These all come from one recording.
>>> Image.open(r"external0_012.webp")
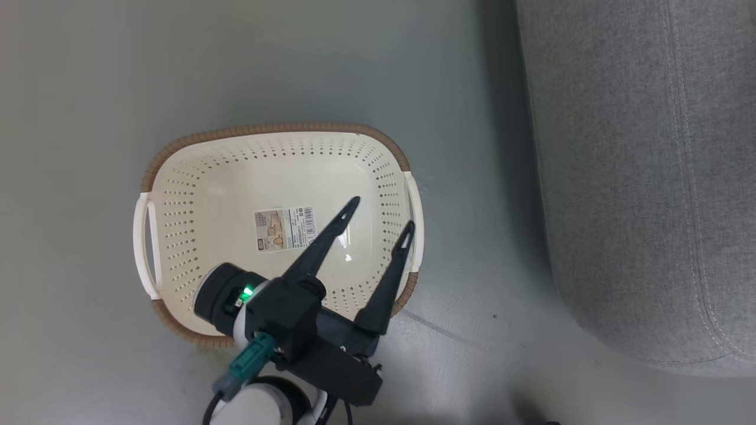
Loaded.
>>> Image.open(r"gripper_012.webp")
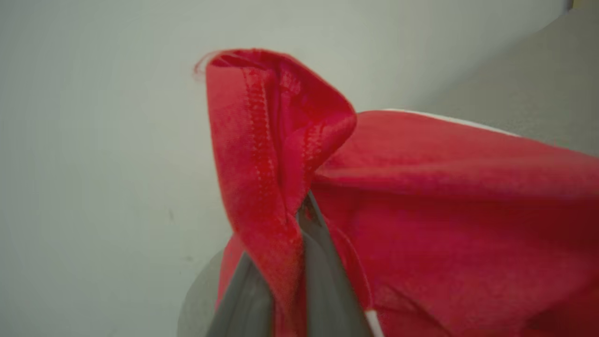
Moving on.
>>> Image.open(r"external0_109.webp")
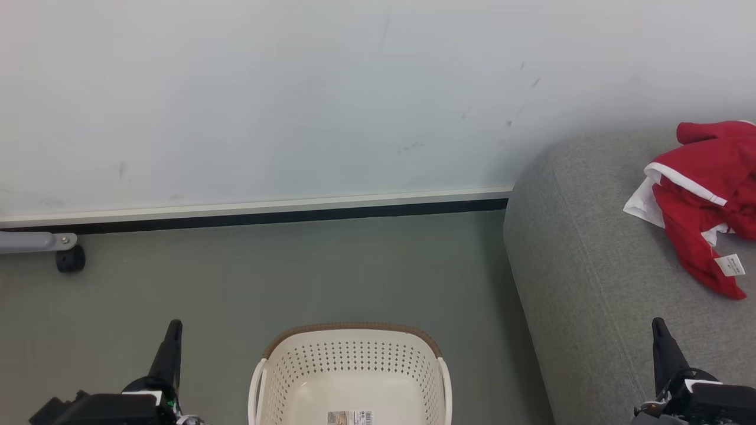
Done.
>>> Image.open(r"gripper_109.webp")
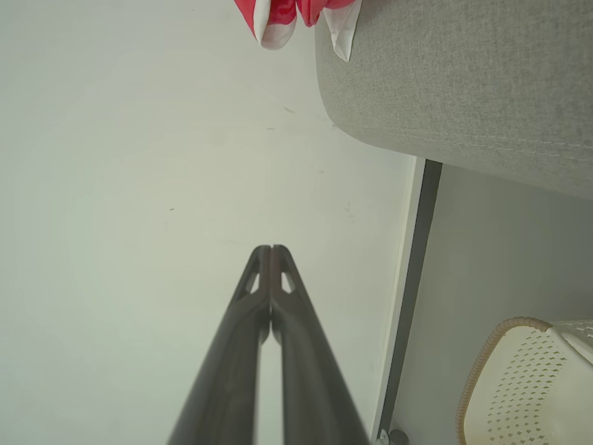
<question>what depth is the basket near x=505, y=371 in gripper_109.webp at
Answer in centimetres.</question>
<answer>40.7</answer>
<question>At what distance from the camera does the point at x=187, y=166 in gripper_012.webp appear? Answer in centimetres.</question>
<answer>34.2</answer>
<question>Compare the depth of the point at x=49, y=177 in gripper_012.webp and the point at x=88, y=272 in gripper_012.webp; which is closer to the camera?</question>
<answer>point at x=49, y=177 in gripper_012.webp</answer>
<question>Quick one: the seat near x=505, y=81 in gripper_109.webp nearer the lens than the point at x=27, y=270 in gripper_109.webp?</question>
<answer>yes</answer>
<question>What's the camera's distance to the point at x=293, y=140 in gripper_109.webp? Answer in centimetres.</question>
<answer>60.4</answer>
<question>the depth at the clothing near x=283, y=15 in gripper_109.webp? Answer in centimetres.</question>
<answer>26.9</answer>
